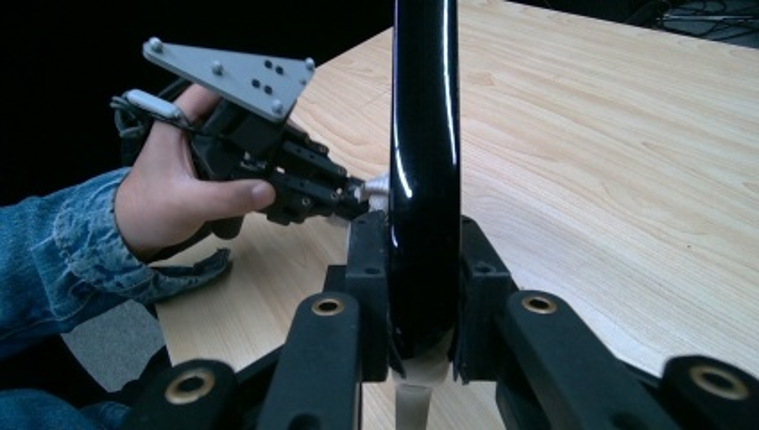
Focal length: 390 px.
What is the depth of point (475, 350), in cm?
8.0
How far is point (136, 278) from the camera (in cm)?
26.9
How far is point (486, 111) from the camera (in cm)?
41.5
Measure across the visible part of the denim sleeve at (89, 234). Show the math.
Actual span ≈ 9.3 cm
Edge pixels: (71, 186), (115, 305)
Span in the image = sqrt((115 - 71)^2 + (305 - 186)^2) = 127 px
